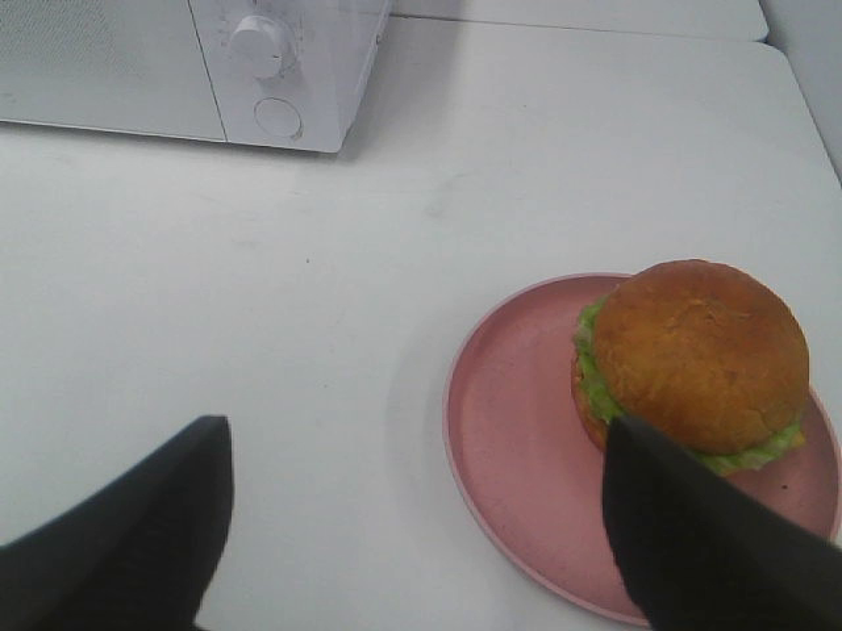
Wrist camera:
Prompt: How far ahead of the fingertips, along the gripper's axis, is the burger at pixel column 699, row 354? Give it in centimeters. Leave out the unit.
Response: 16.9

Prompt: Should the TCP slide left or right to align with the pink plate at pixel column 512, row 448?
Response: right

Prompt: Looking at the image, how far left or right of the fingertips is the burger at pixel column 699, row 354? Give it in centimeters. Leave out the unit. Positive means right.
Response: 13.1

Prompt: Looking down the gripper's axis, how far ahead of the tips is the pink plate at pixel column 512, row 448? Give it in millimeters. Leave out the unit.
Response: 207

